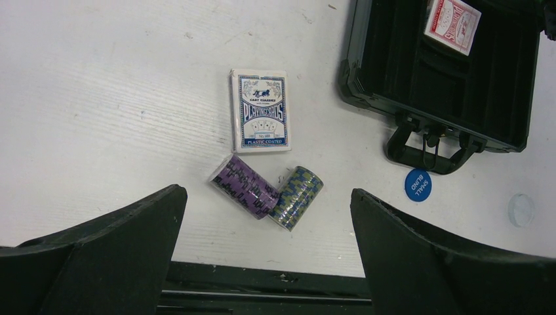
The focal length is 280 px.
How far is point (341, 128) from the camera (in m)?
0.38
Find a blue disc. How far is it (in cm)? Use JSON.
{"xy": [417, 180], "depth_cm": 41.4}
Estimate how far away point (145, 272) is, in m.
0.11
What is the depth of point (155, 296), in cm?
11.5
